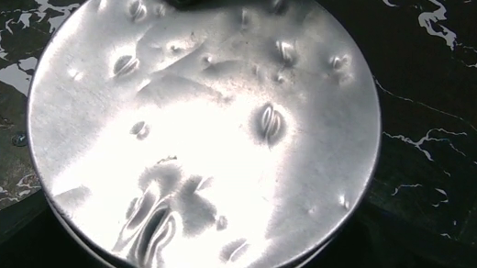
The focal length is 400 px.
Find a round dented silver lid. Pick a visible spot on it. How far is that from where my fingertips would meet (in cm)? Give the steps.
Where the fingertips would meet: at (200, 181), depth ≈ 14.9 cm
Round dented silver lid: at (204, 118), depth ≈ 9.0 cm
Forward = object depth - fingertip depth = 9.0 - 14.9 = -5.9 cm
Right of the fingertips ≈ 0.2 cm
Down from the fingertips ≈ -2.1 cm
Distance = √(forward² + right² + down²) = √((-5.9)² + 0.2² + (-2.1)²) = 6.3 cm
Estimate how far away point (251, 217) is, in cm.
8.1
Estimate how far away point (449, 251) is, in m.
0.07
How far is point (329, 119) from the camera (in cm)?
9.1
